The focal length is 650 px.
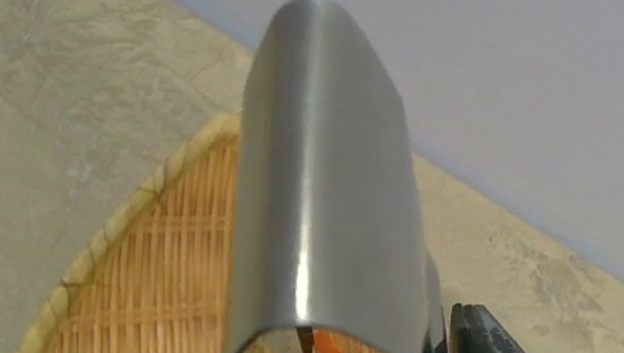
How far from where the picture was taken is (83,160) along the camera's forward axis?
1.107 ft

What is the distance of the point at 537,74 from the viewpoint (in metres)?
0.34

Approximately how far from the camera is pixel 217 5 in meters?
0.39

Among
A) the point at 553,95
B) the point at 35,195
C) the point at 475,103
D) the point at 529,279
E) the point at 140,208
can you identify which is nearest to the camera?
the point at 140,208

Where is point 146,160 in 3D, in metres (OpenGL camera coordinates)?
(-0.081, 0.008, -0.349)

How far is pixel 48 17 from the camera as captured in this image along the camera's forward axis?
363 mm

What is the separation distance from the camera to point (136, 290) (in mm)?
292

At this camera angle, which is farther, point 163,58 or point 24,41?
point 163,58

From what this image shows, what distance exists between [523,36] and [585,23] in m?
0.03

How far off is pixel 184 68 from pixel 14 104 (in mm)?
86

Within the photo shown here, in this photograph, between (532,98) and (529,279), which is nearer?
(532,98)

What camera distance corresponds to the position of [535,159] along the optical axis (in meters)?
0.38

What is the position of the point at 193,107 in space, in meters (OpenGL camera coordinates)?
(-0.062, 0.037, -0.372)

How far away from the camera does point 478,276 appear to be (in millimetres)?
393

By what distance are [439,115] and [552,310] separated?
14.8 cm

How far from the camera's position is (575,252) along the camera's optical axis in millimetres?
433

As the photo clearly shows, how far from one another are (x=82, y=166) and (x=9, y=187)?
0.105ft

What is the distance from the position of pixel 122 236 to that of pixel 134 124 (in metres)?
0.09

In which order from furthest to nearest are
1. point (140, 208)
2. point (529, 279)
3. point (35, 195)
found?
point (529, 279) > point (35, 195) > point (140, 208)

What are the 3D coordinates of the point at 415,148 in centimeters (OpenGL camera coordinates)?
(6.8, 1.8, -41.7)

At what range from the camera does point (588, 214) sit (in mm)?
403

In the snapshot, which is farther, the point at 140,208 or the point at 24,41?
the point at 24,41

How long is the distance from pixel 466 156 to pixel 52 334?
0.826 feet
